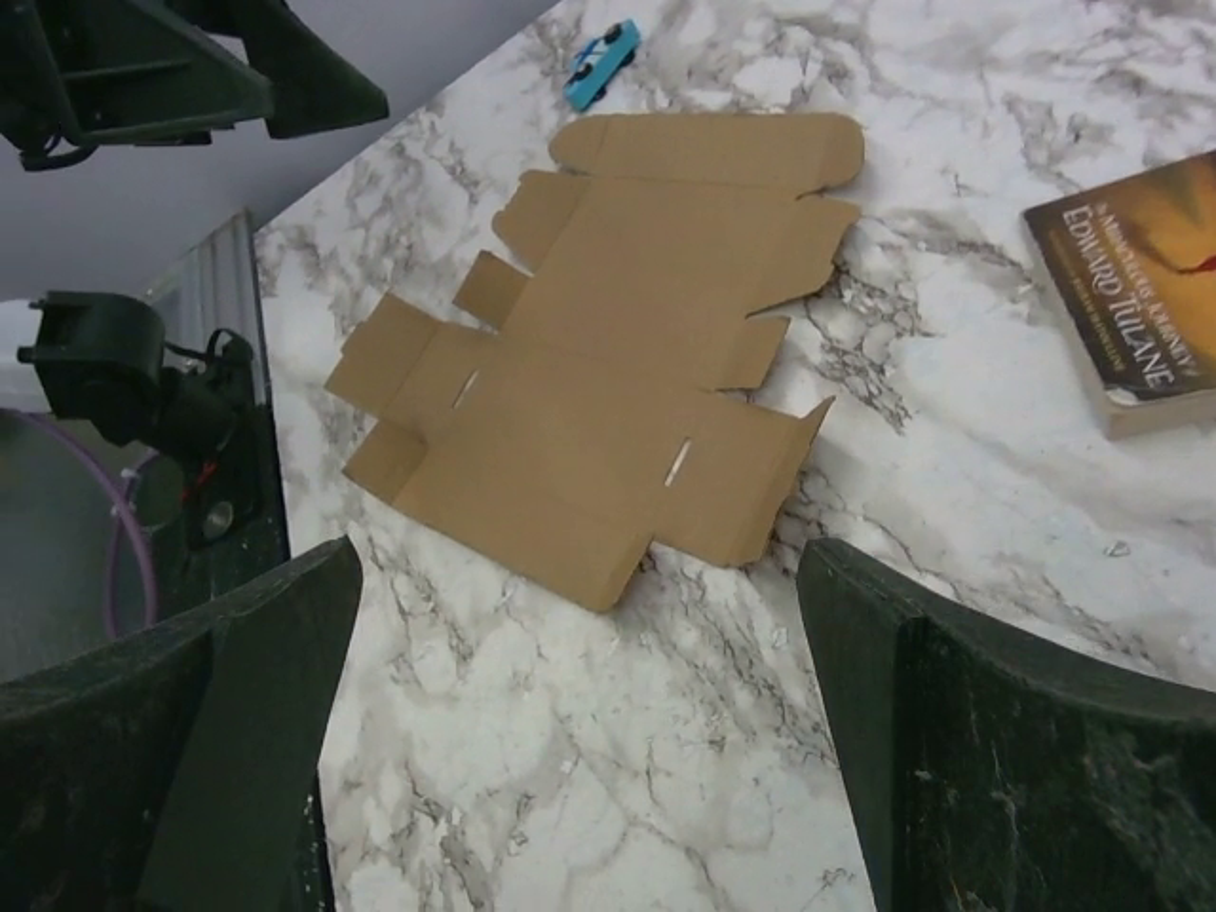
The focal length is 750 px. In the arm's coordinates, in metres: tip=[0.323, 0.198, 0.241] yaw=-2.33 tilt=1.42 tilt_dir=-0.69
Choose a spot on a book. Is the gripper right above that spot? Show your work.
Book: pixel (1125, 247)
Where the gripper would land: (799, 731)
Error right in the image: about 0.183 m
Error up in the image: about 0.191 m
Image right, in the arm's axes = (cos(yaw), sin(yaw)) = (cos(-2.33), sin(-2.33)) = (-0.688, -0.725)
Image up, in the arm's axes = (-sin(yaw), cos(yaw)) = (0.725, -0.688)
Move = error right * image right + error up * image up = 0.183 * (-0.688, -0.725) + 0.191 * (0.725, -0.688) = (0.013, -0.264) m
Target = tip + move = (0.323, 0.198) + (0.013, -0.264) = (0.336, -0.066) m
Length of the move = sqrt(0.013^2 + (-0.264)^2) = 0.264 m
Lined up (within 0.02 m)? 0.264 >= 0.02, so no
